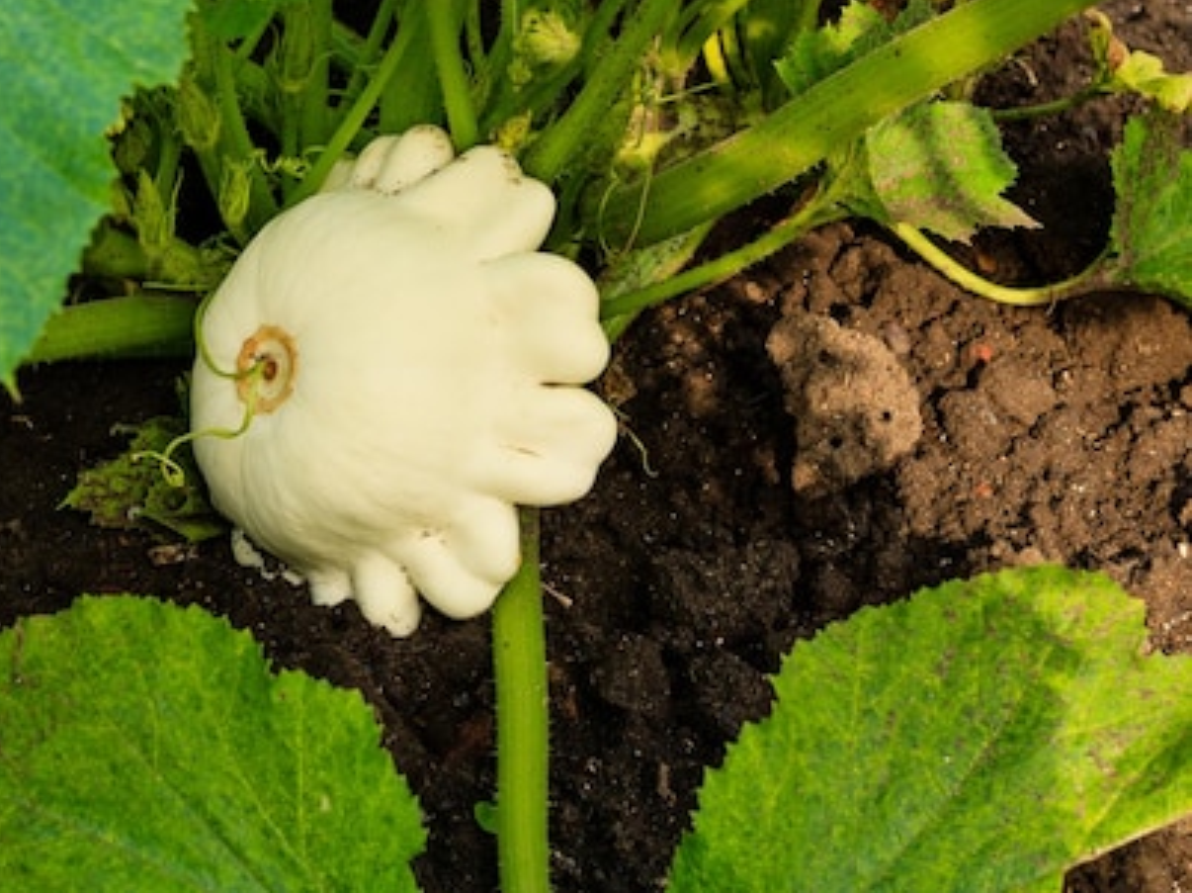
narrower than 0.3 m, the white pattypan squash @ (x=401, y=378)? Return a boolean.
true
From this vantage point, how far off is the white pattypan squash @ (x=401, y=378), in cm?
~100.5 cm
